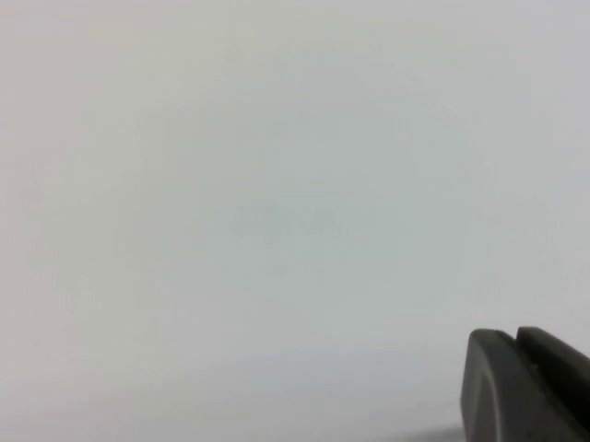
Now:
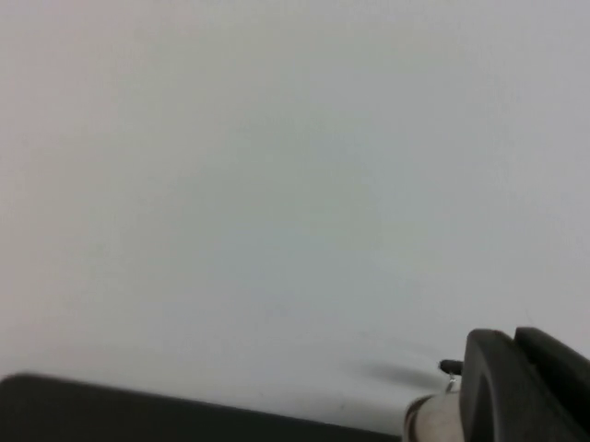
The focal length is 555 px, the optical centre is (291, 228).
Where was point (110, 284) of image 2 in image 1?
out of view
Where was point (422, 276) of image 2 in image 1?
[422, 357]
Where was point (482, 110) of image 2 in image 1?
[421, 147]
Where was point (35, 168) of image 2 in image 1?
out of view
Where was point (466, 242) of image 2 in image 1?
[464, 301]
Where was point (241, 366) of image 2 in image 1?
out of view
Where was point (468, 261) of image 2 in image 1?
[476, 320]
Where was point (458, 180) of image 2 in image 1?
[423, 238]
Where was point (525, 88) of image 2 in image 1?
[471, 97]
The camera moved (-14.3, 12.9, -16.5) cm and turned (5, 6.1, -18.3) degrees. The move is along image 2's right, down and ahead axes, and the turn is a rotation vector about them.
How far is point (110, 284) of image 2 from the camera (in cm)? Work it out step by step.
In image 1: out of view, so can't triangulate
Depth: about 59.9 cm
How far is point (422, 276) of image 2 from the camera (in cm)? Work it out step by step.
In image 1: (422, 357)
Lens distortion: small
With the camera's turn undone = (422, 357) rotated by (-5, -6.1, 18.3) degrees = (310, 432)
Disparity in y = 432 - 276 = 156 px
Pixels from centre = 432 - 228 = 204 px
Depth = (focal length * move down - pixels from centre * move ahead) / disparity = (555 * 12.9 - 204 * (-16.5)) / 156 = (7159.5 - (-3366)) / 156 = 10525.5 / 156 = 67.5 cm
